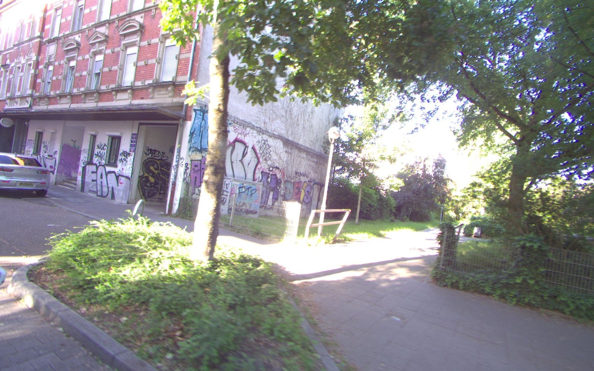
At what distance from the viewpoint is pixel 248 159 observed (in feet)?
46.4

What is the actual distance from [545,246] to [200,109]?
10.8 m

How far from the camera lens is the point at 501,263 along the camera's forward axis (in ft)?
27.9

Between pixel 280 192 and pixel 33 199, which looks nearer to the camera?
pixel 33 199

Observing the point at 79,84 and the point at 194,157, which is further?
the point at 79,84

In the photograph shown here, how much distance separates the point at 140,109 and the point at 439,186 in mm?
29892

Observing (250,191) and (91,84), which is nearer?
(250,191)

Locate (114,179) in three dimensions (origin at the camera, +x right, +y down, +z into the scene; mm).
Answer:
(-8010, -256, 13741)

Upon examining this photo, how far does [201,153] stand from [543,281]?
10670 mm

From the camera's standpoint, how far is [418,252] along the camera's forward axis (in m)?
11.1

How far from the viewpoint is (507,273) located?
7.10 m

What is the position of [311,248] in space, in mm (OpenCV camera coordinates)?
(413, 1704, 8770)

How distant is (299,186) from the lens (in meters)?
17.8

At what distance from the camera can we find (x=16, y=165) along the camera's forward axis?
11.5 meters

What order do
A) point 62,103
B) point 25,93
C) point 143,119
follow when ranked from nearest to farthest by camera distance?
point 143,119, point 62,103, point 25,93

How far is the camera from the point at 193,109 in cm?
1143

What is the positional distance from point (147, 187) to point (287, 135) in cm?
723

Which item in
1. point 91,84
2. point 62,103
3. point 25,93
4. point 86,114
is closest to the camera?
point 86,114

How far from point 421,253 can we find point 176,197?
29.7ft

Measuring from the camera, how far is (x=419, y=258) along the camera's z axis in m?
9.81

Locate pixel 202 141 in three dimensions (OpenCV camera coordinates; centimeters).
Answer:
(-356, -159, 1188)

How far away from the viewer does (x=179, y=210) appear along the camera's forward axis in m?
11.3

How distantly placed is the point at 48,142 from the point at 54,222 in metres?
13.0
